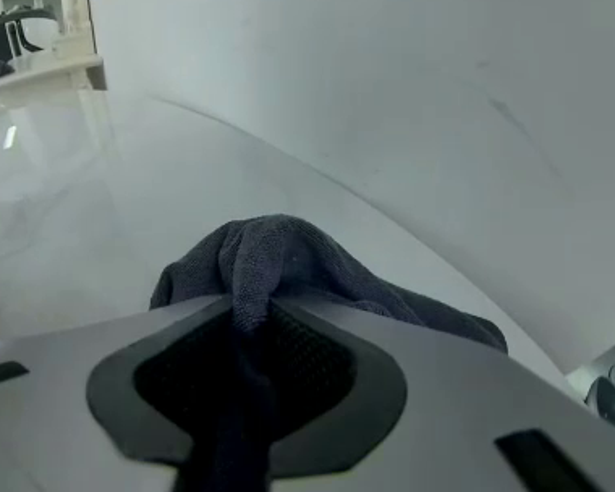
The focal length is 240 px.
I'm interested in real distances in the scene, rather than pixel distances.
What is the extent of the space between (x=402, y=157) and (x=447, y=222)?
0.059 m

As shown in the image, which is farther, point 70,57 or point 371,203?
point 70,57

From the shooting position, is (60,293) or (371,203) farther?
(371,203)

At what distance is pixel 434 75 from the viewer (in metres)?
0.124

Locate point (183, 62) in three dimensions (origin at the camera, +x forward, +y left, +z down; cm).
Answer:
(25.6, 17.5, -26.2)

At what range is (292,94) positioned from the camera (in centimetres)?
19.3

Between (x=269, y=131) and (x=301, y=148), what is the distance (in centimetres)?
4.6

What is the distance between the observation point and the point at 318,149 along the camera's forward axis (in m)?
0.214

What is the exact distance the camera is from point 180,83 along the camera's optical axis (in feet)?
0.945

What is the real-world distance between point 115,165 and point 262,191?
15.6 cm

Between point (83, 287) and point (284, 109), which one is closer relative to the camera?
point (83, 287)

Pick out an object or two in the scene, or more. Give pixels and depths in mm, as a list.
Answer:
- cloth (295, 254): 113 mm

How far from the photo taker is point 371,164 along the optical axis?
190mm

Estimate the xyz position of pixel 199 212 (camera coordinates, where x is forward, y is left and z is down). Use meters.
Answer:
(0.177, 0.083, -0.023)

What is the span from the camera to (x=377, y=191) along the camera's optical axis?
0.663 ft

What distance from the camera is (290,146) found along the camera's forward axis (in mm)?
232

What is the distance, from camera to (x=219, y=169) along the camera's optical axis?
0.214m

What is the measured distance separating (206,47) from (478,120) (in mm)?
298
